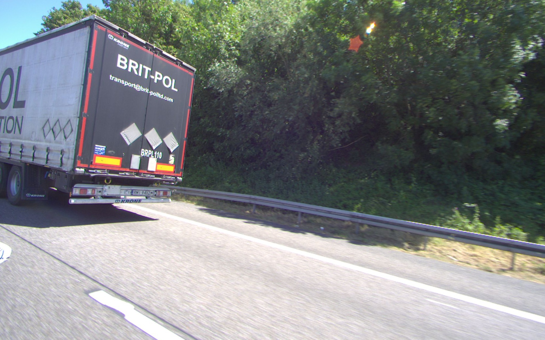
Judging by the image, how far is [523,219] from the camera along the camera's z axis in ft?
30.4

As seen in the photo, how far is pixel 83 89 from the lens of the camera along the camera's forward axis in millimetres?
5238

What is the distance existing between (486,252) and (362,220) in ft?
11.8

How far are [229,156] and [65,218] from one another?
32.5ft

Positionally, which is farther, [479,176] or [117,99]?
[479,176]

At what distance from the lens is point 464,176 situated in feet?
39.2

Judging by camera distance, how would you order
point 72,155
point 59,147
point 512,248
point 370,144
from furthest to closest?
1. point 370,144
2. point 512,248
3. point 59,147
4. point 72,155

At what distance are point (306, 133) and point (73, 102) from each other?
11.0m

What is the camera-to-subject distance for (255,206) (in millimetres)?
11034

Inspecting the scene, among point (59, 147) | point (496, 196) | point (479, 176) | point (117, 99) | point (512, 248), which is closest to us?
point (117, 99)

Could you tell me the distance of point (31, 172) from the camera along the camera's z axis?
639 cm

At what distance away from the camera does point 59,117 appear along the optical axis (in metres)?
5.70

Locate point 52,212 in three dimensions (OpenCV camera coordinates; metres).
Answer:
(-5.20, 0.80, 6.60)

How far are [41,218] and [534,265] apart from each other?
12.4 meters

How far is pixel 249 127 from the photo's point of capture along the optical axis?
1702 cm

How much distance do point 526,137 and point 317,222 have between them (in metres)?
10.4

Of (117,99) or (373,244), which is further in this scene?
(373,244)

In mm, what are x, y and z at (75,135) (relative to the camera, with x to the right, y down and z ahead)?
(-3742, -766, 5279)

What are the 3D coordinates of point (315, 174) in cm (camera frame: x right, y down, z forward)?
(218, -17, 1473)

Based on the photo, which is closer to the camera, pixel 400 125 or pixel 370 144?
pixel 400 125

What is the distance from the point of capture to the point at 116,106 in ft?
15.4

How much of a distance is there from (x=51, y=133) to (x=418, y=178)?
1331cm

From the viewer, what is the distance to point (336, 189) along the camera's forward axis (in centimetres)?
1270
